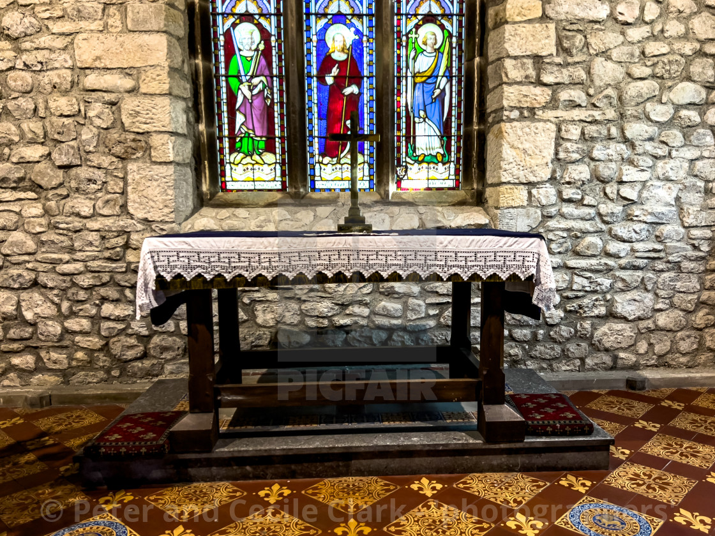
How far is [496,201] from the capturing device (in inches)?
137

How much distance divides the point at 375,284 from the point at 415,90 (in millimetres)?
1487

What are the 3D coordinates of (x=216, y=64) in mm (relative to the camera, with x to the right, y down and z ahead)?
(-1028, -1483, 3617)

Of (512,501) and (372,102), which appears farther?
(372,102)

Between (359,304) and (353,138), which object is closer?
(353,138)

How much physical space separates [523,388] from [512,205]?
124cm

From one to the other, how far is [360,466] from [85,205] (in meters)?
2.41

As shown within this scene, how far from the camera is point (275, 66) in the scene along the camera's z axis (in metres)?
3.64

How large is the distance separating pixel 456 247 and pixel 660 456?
1535 millimetres

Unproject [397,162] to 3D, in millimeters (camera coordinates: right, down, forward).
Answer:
(304, -805, 3793)

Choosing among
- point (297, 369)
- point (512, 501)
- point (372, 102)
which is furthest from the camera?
point (372, 102)

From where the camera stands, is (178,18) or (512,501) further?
(178,18)

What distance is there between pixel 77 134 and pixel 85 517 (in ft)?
7.62

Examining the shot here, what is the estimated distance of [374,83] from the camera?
145 inches

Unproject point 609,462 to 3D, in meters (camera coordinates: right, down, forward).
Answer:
(1.24, 0.95, 2.44)

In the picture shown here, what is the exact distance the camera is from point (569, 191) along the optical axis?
11.2ft

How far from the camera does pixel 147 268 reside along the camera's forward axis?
2174 millimetres

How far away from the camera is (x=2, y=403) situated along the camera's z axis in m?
3.29

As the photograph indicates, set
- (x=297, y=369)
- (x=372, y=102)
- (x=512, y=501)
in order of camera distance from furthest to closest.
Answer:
(x=372, y=102), (x=297, y=369), (x=512, y=501)

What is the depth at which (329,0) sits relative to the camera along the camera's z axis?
3592 mm

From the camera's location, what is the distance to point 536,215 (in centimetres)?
343

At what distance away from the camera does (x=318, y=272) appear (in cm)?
228

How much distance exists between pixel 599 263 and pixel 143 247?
294cm
